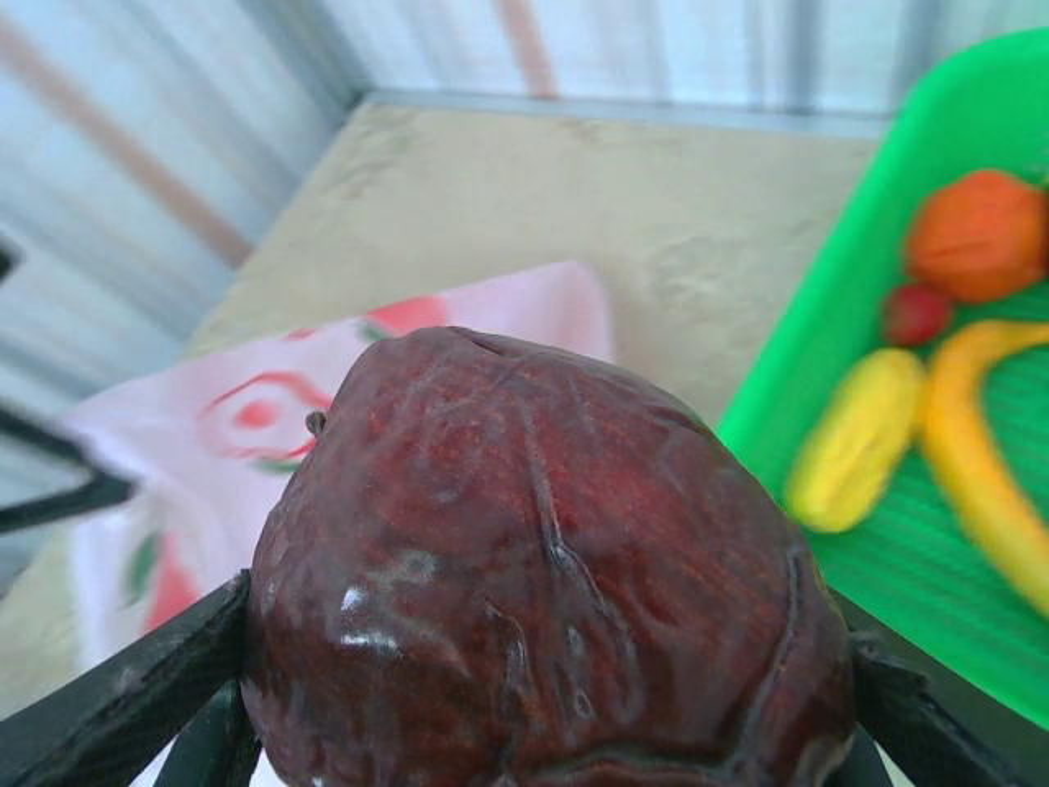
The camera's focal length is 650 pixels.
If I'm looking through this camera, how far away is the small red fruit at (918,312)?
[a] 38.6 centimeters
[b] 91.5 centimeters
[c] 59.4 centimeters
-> a
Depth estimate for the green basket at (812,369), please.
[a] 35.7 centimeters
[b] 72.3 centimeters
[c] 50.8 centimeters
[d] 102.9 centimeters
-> a
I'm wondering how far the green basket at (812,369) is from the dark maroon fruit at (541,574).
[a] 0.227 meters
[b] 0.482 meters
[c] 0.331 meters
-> c
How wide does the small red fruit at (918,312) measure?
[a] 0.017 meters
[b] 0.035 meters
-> b
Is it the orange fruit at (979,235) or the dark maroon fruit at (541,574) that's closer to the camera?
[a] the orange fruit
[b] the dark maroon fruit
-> b
